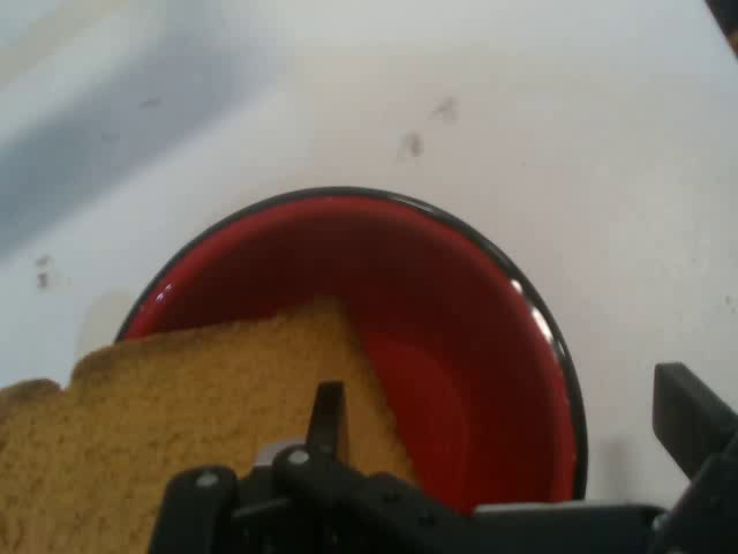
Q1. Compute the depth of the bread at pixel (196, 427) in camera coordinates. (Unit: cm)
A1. 20.3

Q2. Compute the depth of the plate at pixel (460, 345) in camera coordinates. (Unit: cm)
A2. 25.4

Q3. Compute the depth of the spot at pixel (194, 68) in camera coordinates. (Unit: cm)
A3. 32.8

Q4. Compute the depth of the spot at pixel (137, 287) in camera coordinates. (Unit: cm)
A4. 30.7

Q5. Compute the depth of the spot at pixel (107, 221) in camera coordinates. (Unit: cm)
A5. 31.9

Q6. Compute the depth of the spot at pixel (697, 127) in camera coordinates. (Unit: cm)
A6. 26.2

